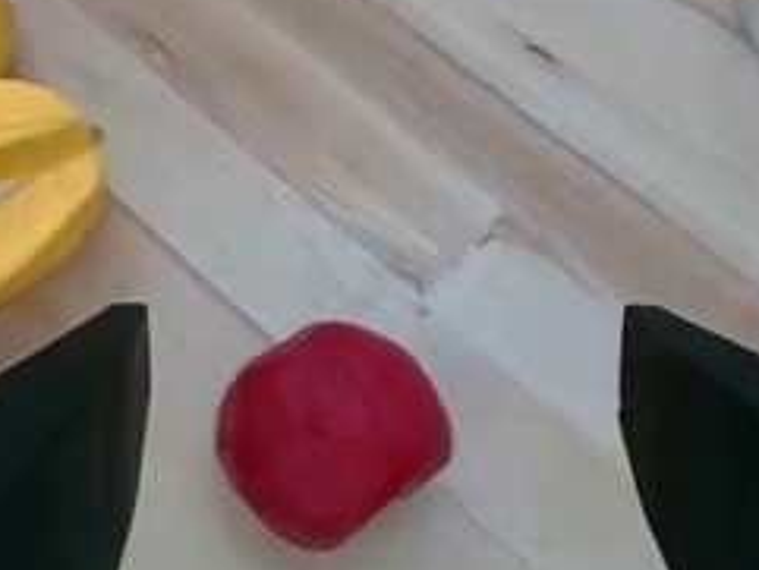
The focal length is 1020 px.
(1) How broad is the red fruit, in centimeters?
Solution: 6.0
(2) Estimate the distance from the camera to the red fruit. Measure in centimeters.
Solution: 27.3
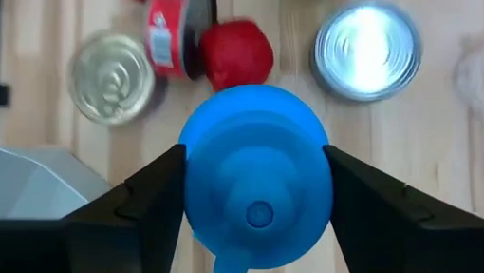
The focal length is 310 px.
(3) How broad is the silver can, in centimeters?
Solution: 8.3
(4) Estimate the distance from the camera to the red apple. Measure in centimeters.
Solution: 23.7
